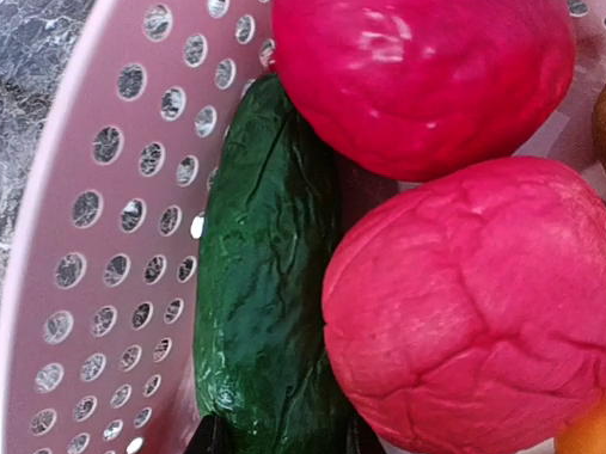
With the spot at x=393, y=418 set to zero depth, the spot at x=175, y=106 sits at 25 mm.
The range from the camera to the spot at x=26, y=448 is 78 mm.
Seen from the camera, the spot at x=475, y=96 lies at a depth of 70 mm.
